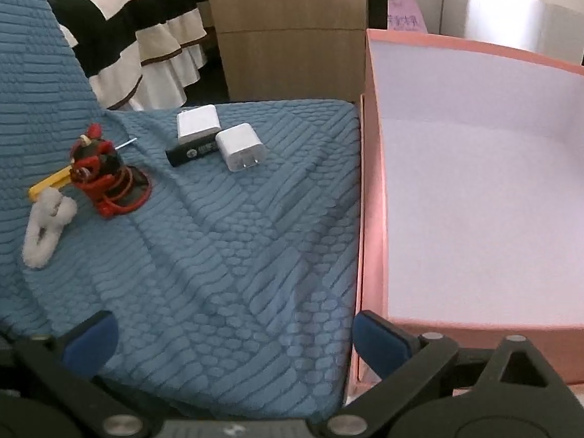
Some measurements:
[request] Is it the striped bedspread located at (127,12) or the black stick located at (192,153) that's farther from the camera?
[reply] striped bedspread
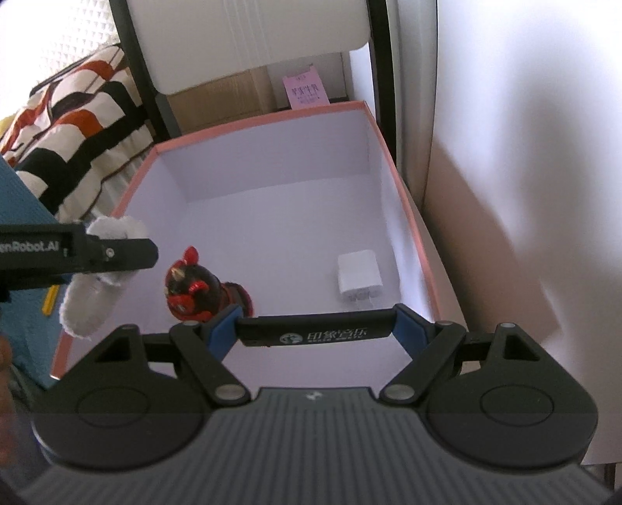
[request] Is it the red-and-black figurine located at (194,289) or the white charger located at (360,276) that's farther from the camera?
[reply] white charger
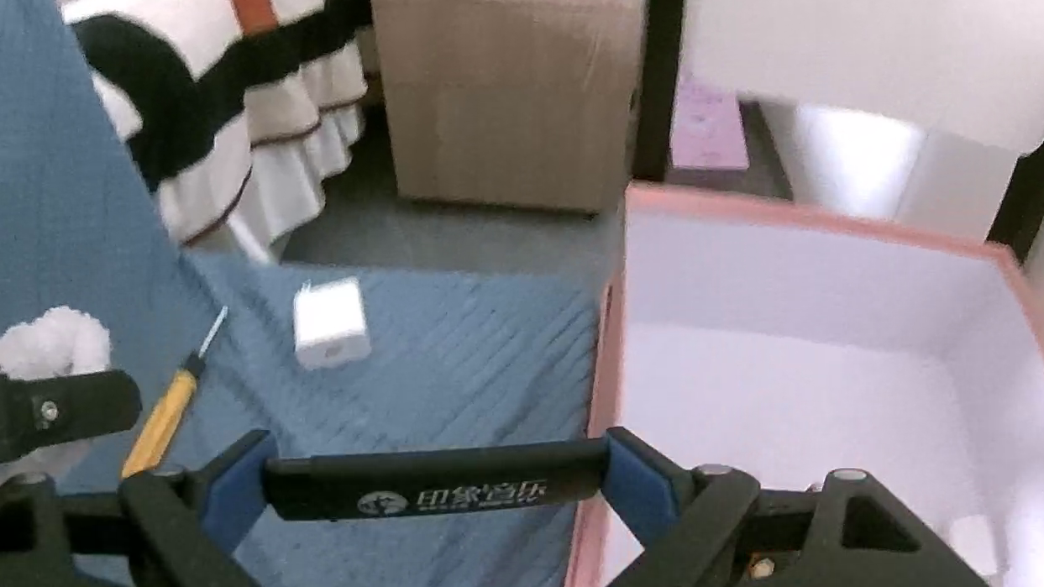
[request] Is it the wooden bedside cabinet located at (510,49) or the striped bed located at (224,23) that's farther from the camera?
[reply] wooden bedside cabinet
